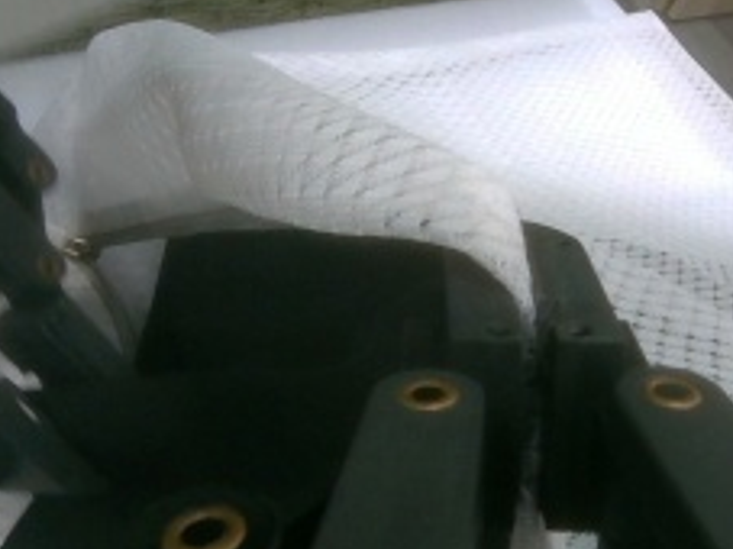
- the point at 253,11 depth estimate (inches): 13.2
- the point at 24,59 depth estimate (inches): 11.9
- the point at 695,473 depth estimate (inches): 2.2
- the point at 563,515 depth estimate (inches): 3.1
